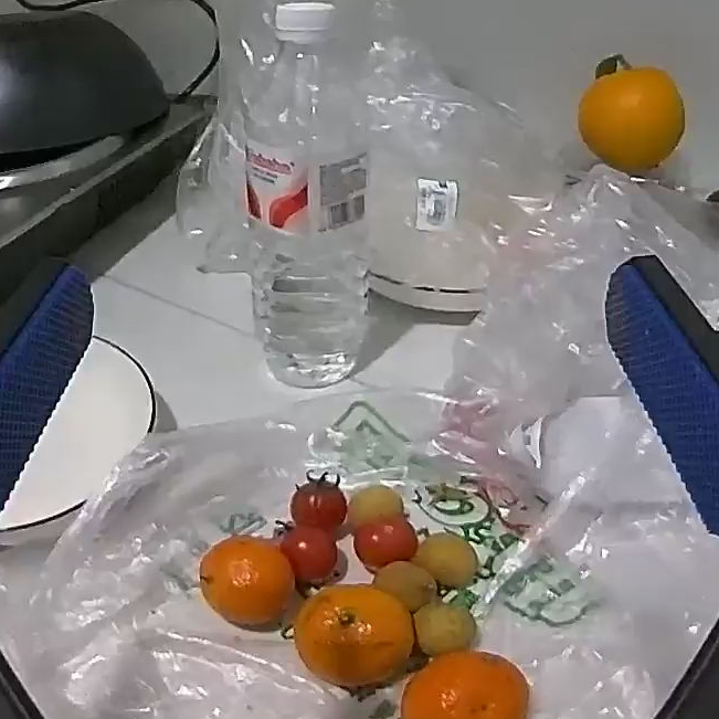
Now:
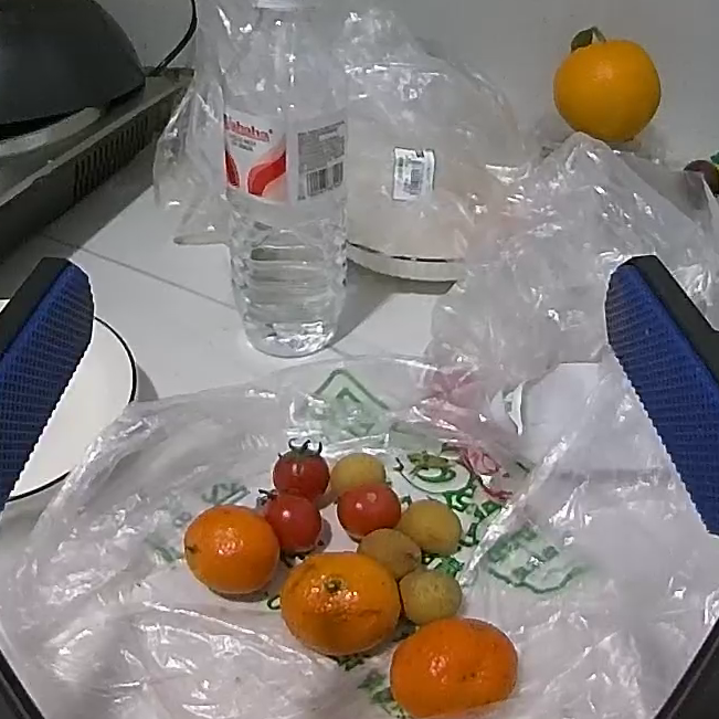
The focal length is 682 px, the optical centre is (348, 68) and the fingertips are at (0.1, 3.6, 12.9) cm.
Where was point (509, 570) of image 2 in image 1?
[525, 603]
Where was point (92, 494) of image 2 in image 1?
[108, 522]
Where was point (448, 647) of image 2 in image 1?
[459, 679]
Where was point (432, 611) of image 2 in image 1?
[445, 643]
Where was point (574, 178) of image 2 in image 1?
[597, 210]
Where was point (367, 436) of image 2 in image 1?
[385, 468]
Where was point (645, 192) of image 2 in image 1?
[667, 224]
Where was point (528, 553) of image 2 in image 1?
[544, 586]
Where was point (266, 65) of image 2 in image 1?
[289, 97]
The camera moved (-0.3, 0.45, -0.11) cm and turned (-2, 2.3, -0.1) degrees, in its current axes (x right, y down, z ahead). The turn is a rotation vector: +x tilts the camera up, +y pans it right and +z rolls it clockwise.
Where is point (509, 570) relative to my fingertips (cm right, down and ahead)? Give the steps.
In image 1: (525, 603)
Lens distortion: too large to triangulate
Depth ≈ 22.8 cm
Right of the camera ≈ 6.9 cm
Down from the camera ≈ 21.5 cm
From the fingertips = (right, down, depth) - fingertips = (6.9, 21.5, 22.8) - (0.1, 3.6, 12.9) = (6.8, 17.9, 9.9) cm
Between the fingers? no
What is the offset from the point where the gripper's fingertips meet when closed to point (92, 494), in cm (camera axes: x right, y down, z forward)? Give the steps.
In image 1: (108, 522)
Lens distortion: significant, but it mostly cancels in the depth
With the camera's turn undone = (108, 522) rotated by (2, -2.3, 0.1) degrees = (82, 494)
Parallax in x = 82 - 92 = -10 px
Pixels from centre = 82 - 348 = -266 px
Depth = (focal length · move right - pixels from centre · move ahead) / parallax = (682 · (-0.3) - (-266) · (-0.11)) / (-10) = (-204.6 - 29.26) / (-10) = -233.86 / (-10) = 23.4 cm
Right of the camera ≈ -10.9 cm
Down from the camera ≈ 18.1 cm
From the fingertips = (right, down, depth) - fingertips = (-10.9, 18.1, 23.4) - (0.1, 3.6, 12.9) = (-11.0, 14.5, 10.5) cm
Between the fingers? no
